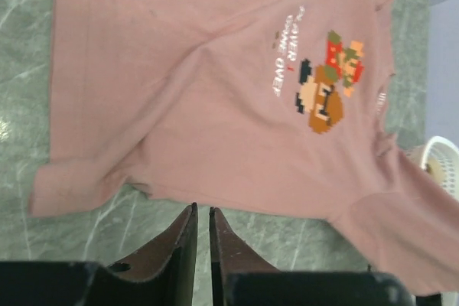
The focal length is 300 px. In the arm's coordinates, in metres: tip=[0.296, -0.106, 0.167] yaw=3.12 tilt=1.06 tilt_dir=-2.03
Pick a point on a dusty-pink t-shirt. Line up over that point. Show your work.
Dusty-pink t-shirt: pixel (241, 100)
Where the gripper would land: (106, 199)
Error right in the picture ≈ 0.158 m
Error up in the picture ≈ 0.119 m
Picture right, in the arm's axes = (cos(yaw), sin(yaw)) = (cos(3.12), sin(3.12)) = (-1.000, 0.022)
Picture up, in the arm's axes = (-sin(yaw), cos(yaw)) = (-0.022, -1.000)
Move = error right × picture right + error up × picture up = 0.158 × (-1.000, 0.022) + 0.119 × (-0.022, -1.000) = (-0.161, -0.116) m
Target = tip + move = (0.296, -0.106) + (-0.161, -0.116) = (0.135, -0.222) m
Distance to move = √((-0.161)² + (-0.116)²) = 0.198 m
Lined up before moving (within 0.02 m)? 0.198 ≥ 0.02, so no
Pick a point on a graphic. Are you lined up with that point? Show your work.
Graphic: pixel (319, 100)
Where the gripper would land: (106, 199)
Error right in the picture ≈ 0.317 m
Error up in the picture ≈ 0.149 m
Picture right, in the arm's axes = (cos(yaw), sin(yaw)) = (cos(3.12), sin(3.12)) = (-1.000, 0.022)
Picture up, in the arm's axes = (-sin(yaw), cos(yaw)) = (-0.022, -1.000)
Move = error right × picture right + error up × picture up = 0.317 × (-1.000, 0.022) + 0.149 × (-0.022, -1.000) = (-0.320, -0.142) m
Target = tip + move = (0.296, -0.106) + (-0.320, -0.142) = (-0.024, -0.248) m
Distance to move = √((-0.320)² + (-0.142)²) = 0.350 m
Lined up (within 0.02 m)? 0.350 ≥ 0.02, so no
